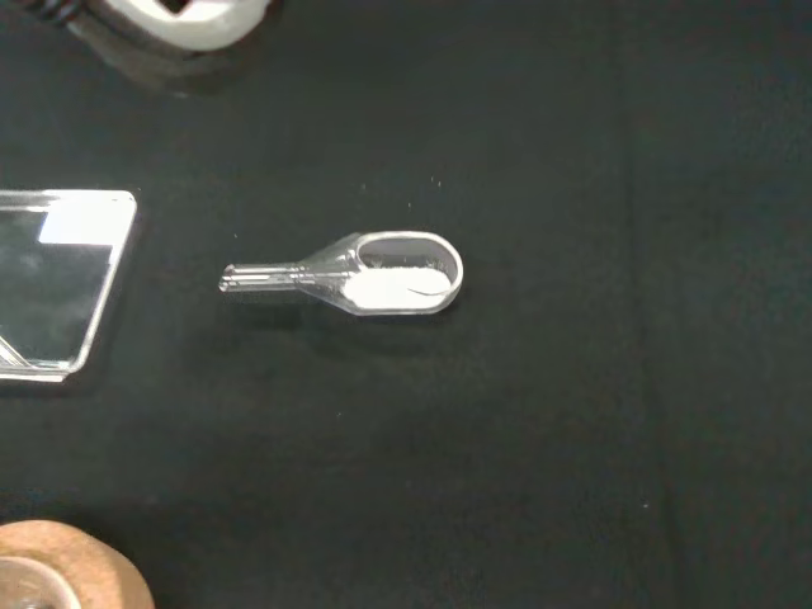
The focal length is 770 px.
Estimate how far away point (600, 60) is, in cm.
40.6
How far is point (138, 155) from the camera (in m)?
0.400
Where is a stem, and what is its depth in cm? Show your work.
Pixel: (260, 278)
Opposite edges: (220, 279), (298, 276)
Span in the image = √((298 − 220)² + (279 − 276)²) = 78 px
Real span ≈ 3.6 cm
Distance from the camera = focal length × real span ÷ span in the image = 770 × 3.6 ÷ 78 = 35.5 cm
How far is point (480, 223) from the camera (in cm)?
35.9
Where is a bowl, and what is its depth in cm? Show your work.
Pixel: (406, 269)
Opposite edges: (221, 277), (463, 272)
Span in the image = √((463 − 221)² + (277 − 272)²) = 242 px
Real span ≈ 10.7 cm
Distance from the camera = focal length × real span ÷ span in the image = 770 × 10.7 ÷ 242 = 34.0 cm
